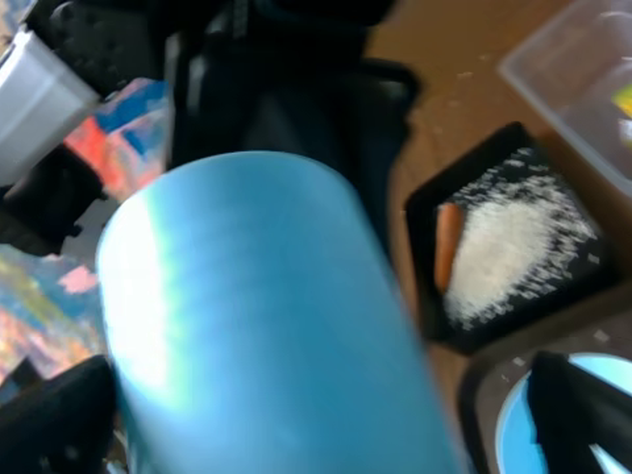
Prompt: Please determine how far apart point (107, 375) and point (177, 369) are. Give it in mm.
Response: 31 mm

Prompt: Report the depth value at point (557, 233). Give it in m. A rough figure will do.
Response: 0.43 m

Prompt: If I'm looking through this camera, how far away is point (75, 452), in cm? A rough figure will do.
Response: 8 cm

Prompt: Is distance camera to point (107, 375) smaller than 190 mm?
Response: yes

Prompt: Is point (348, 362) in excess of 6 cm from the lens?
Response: yes

